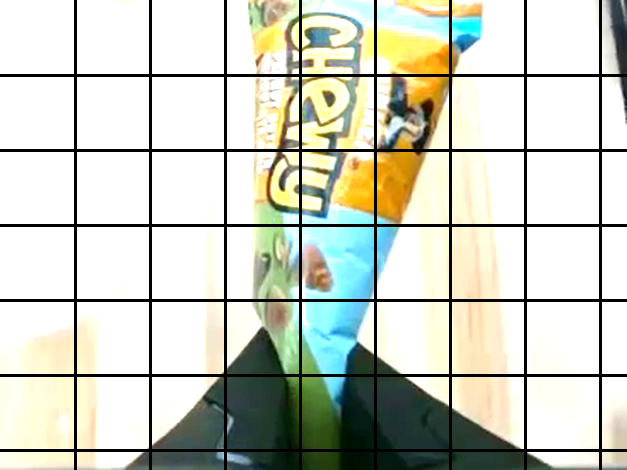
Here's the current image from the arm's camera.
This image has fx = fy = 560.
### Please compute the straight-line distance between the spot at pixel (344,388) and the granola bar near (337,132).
approx. 0.04 m

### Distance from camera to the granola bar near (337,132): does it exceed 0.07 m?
yes

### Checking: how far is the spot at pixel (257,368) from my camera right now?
approx. 0.08 m

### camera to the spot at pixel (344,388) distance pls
approx. 0.08 m

